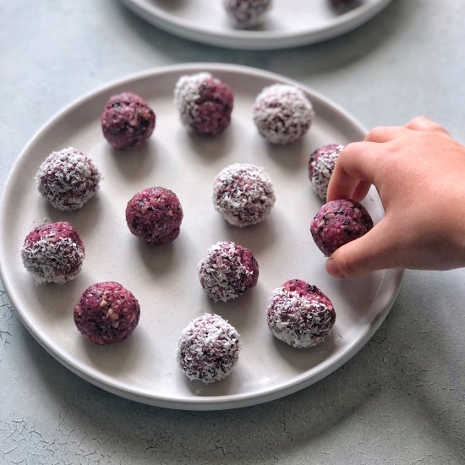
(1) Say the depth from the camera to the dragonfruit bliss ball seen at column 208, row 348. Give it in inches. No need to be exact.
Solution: 18
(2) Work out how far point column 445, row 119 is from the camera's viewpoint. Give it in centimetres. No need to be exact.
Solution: 60
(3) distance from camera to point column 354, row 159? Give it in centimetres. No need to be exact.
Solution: 49
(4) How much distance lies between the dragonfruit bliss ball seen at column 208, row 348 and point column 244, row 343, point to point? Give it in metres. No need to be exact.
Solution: 0.03
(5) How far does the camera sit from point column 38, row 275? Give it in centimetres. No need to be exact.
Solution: 50
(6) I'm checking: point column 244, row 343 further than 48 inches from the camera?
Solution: no
